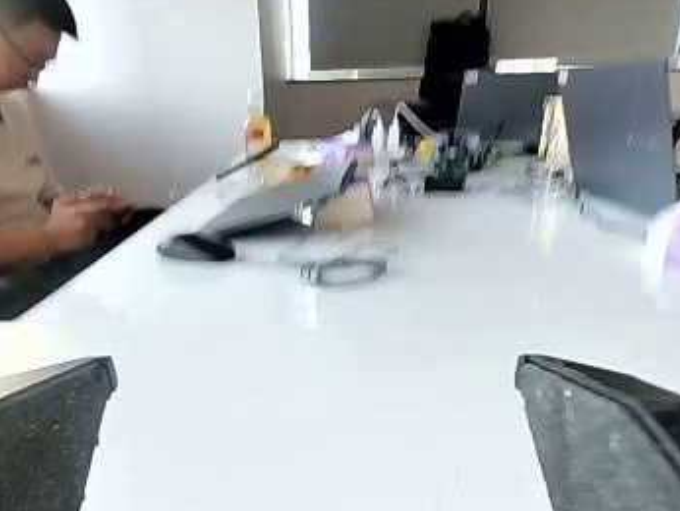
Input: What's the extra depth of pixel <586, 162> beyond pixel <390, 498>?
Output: Around 65.2 cm.
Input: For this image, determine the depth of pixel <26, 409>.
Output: Around 6.8 cm.
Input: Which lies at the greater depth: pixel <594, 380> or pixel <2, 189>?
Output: Pixel <2, 189>.
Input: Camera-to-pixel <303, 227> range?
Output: Around 93.0 cm.
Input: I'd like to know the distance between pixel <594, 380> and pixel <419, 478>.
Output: Around 27.7 cm.
